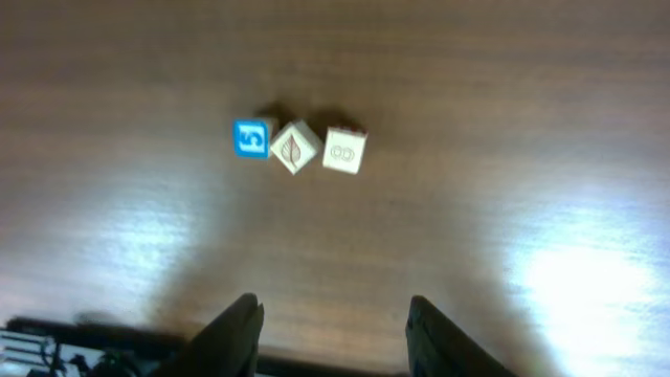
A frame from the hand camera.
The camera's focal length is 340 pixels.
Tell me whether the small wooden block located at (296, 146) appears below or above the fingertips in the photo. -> Above
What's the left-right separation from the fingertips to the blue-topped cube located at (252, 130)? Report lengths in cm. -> Left 7.2 centimetres
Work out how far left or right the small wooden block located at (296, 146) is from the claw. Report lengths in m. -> Left 0.032 metres
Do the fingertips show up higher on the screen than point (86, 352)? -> Yes
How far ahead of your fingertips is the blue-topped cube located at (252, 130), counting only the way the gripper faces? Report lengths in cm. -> About 22.3 centimetres
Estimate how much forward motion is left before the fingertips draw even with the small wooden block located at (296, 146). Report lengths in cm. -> About 21.2 centimetres
